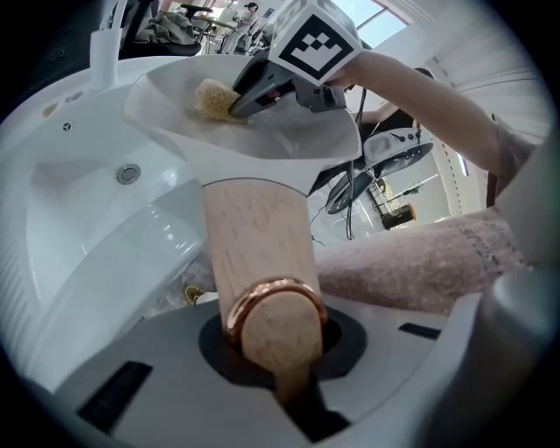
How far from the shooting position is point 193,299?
0.610 m

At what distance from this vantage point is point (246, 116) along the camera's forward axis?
168 millimetres

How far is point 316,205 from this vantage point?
1725mm

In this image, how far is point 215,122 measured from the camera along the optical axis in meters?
0.167

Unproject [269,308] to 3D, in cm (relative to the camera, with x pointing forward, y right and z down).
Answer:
(5.4, -0.5, 3.9)

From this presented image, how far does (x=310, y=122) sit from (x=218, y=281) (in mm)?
269

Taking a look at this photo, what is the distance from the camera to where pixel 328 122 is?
0.177 meters

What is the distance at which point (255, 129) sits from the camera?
20.9cm

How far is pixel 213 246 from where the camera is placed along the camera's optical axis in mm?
61

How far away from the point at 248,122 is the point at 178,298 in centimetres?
92.9

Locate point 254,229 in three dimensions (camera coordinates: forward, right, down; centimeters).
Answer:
(6.5, -1.3, 0.3)

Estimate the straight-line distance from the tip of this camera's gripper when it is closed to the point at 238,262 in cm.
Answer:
6.7

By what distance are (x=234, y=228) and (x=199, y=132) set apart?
0.615ft

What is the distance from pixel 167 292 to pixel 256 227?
913 mm

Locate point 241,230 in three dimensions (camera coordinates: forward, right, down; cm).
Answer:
(6.4, -1.9, 0.4)

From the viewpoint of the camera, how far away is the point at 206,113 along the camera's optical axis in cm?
15.1

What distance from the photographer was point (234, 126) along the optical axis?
0.185 m

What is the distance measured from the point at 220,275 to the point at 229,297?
11 mm

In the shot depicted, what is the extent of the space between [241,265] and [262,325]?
0.100 ft
